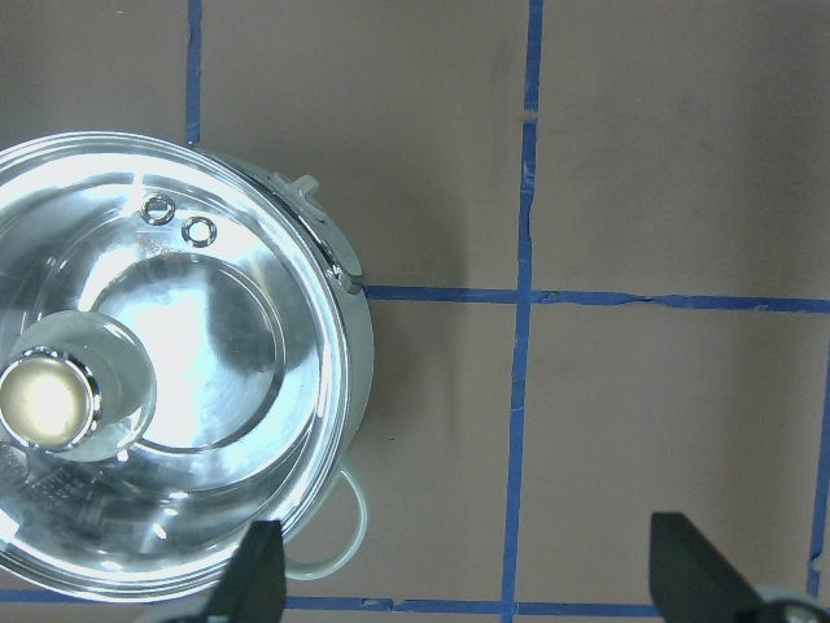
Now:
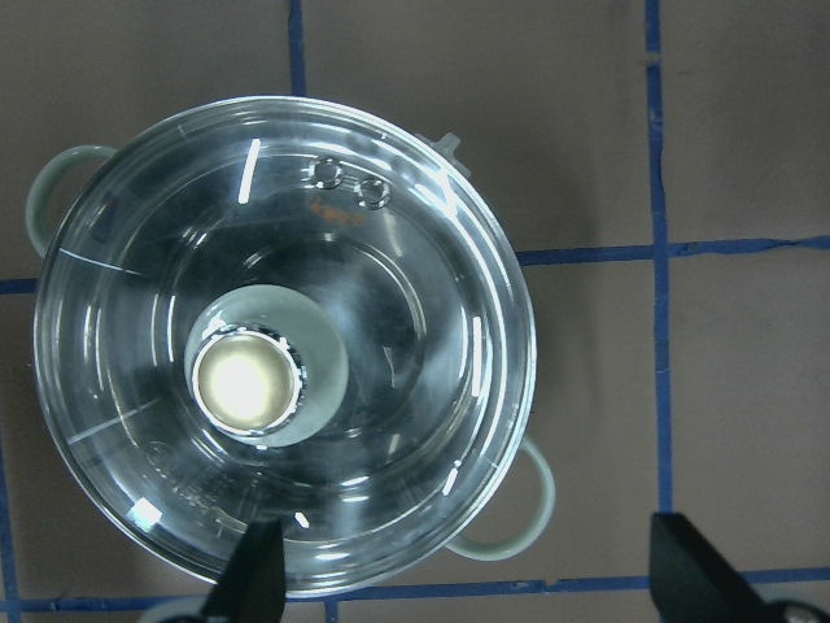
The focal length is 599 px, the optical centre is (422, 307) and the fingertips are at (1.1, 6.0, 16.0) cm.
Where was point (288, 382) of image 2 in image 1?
[84, 407]
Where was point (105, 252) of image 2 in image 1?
out of view
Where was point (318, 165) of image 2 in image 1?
[148, 202]
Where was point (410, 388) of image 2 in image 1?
[265, 410]
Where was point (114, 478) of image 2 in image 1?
out of view
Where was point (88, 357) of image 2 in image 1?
out of view
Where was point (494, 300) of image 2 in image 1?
[324, 338]
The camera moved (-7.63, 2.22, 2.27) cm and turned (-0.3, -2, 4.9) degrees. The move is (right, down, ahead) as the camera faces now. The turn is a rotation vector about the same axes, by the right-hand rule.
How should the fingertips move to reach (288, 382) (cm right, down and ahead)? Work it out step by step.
In image 1: (84, 407)
Lens distortion: small
Corrected for the turn = (84, 407) rotated by (0.3, 2, -4.9) degrees = (121, 429)
Parallax in x = 121 - 288 = -167 px
Pixels from centre = 121 - 422 = -301 px
Depth = (focal length · move right - pixels from centre · move ahead) / parallax = (599 · (-7.63) - (-301) · 2.27) / (-167) = (-4570.37 - (-683.27)) / (-167) = -3887.1 / (-167) = 23.3 cm
Right of the camera = (x - centre x) · depth / focal length = (288 - 422) · 23.3 / 599 = -5.2 cm
Down from the camera = (y - centre y) · depth / focal length = (382 - 307) · 23.3 / 599 = 2.9 cm
From the fingertips = (right, down, depth) - fingertips = (-5.2, 2.9, 23.3) - (1.1, 6.0, 16.0) = (-6.3, -3.1, 7.3) cm
Is that point where the fingertips would close? no
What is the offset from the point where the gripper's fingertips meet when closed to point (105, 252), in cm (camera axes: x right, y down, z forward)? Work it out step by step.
In image 1: out of view, so can't triangulate
Depth by eye ≈ 29.9 cm
Right of the camera = (x - centre x) · depth / focal length = (105 - 422) · 29.9 / 599 = -15.8 cm
Down from the camera = (y - centre y) · depth / focal length = (252 - 307) · 29.9 / 599 = -2.7 cm
From the fingertips = (right, down, depth) - fingertips = (-15.8, -2.7, 29.9) - (1.1, 6.0, 16.0) = (-16.9, -8.7, 13.9) cm
Is that point where the fingertips would close? no
